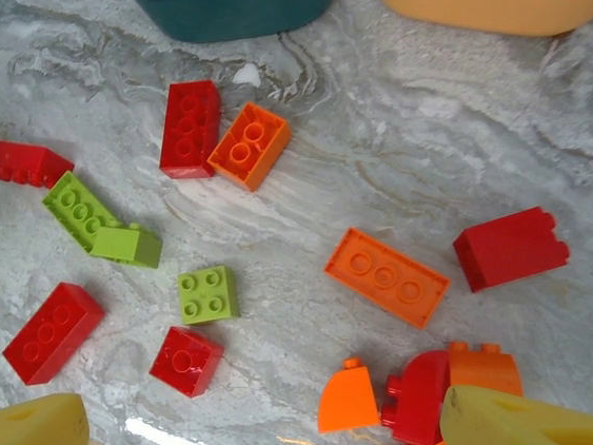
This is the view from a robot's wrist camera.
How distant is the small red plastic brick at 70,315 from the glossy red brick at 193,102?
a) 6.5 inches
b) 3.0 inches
a
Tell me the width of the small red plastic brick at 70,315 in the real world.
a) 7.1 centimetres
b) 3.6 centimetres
b
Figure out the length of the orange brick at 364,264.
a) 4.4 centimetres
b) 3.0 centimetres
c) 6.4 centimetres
c
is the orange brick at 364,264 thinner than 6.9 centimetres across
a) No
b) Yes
b
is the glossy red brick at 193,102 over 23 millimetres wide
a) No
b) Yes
b
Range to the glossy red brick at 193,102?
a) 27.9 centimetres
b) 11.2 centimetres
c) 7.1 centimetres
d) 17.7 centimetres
a
